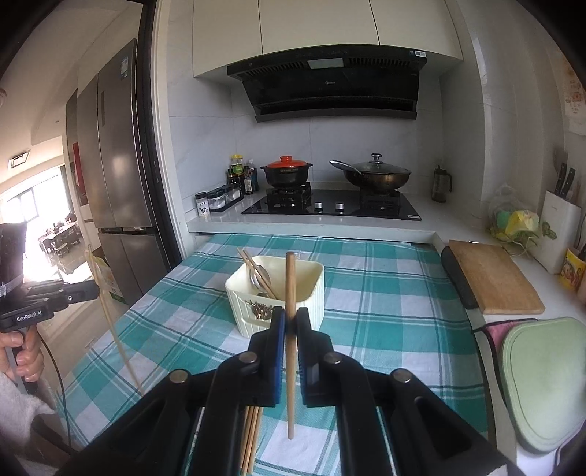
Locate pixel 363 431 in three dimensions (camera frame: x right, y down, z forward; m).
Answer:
(0.020, 0.047, 0.043)

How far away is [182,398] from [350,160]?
4.353 feet

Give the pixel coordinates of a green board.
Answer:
(542,381)

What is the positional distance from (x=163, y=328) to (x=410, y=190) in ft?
4.392

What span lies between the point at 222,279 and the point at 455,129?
1227 millimetres

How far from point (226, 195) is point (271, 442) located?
107.4 cm

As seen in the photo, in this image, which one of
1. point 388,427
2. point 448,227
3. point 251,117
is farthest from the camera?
point 251,117

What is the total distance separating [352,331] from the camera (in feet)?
1.399

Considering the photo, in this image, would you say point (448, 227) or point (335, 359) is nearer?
point (335, 359)

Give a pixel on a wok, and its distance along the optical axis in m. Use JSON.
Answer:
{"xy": [377, 174], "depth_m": 0.815}

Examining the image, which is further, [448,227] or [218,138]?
[218,138]

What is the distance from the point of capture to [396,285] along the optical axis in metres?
0.540

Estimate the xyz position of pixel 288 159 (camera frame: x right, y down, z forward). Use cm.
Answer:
(-0.6, -45.0, 101.6)

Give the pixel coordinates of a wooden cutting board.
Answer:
(491, 276)

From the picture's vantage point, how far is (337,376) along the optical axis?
0.224ft

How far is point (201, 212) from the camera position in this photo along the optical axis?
100.3 centimetres

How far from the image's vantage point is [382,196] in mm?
899

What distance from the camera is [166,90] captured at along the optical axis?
26.40 inches

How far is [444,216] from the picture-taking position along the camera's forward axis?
2.585 feet

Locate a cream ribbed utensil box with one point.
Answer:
(315, 282)

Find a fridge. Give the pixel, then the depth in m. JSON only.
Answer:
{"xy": [113, 165], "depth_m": 0.888}

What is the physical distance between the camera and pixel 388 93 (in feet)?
2.711
